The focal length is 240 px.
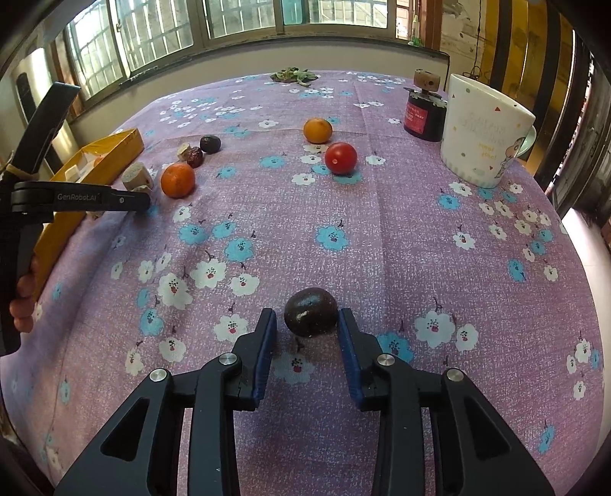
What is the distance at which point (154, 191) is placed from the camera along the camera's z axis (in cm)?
21.4

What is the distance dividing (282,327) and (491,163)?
0.785 feet

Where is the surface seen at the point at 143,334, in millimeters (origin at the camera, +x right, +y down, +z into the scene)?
(-100, 49, 116)

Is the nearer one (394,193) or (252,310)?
(252,310)

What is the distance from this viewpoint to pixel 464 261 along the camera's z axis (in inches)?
5.59

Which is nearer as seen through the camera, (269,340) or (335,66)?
(269,340)

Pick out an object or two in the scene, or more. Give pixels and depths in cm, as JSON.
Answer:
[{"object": "dark jar", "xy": [425, 115], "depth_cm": 22.2}, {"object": "red tomato", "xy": [341, 157], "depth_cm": 18.6}, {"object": "dark round fruit", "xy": [311, 311], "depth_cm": 11.1}, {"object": "white mug", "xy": [485, 134], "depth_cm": 14.5}]

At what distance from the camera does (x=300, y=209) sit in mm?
180

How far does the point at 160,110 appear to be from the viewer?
16.26 inches

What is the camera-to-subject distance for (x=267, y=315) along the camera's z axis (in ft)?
0.36

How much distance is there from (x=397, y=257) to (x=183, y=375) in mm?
139

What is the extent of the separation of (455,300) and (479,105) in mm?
170

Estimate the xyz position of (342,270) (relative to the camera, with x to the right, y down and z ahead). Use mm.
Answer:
(25, 10, 146)

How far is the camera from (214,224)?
0.18m

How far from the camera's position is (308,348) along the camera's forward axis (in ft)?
0.39

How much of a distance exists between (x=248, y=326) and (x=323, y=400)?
5.8cm

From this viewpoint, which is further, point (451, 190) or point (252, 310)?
point (451, 190)

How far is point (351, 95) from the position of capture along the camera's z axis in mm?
356
